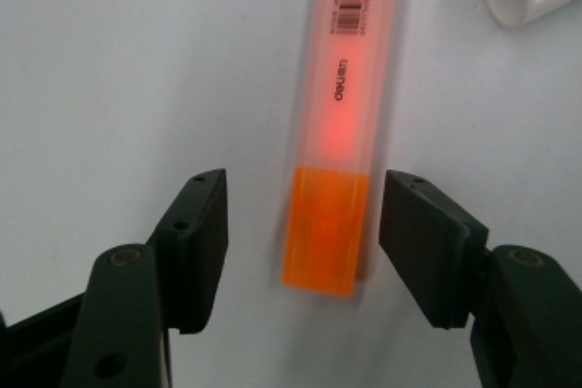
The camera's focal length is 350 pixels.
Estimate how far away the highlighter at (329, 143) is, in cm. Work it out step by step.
True size: about 2.4 cm
Edge pixels: (299, 139), (372, 149)
Apparent size = sqrt((372 - 299)^2 + (149 - 139)^2) = 74 px
Depth = focal length * true size / apparent size = 350 * 2.4 / 74 = 11.4 cm
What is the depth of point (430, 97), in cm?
11.6
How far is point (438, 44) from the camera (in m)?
0.114
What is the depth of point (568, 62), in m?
0.106
